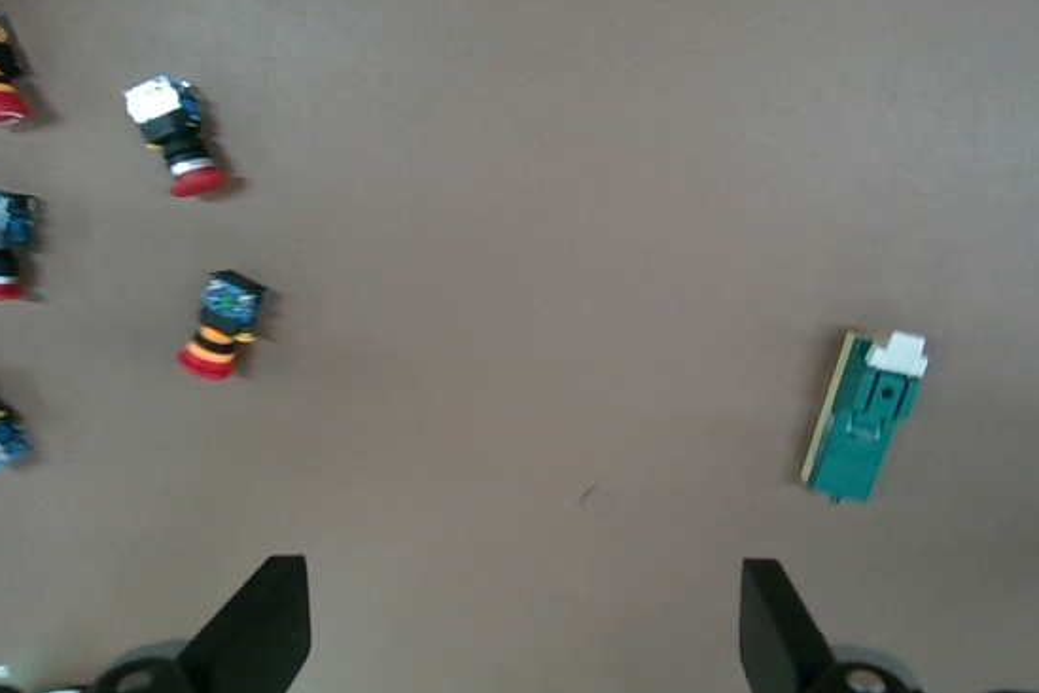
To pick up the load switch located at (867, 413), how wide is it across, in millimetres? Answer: 53 millimetres
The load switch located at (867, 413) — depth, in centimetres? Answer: 51.4 centimetres
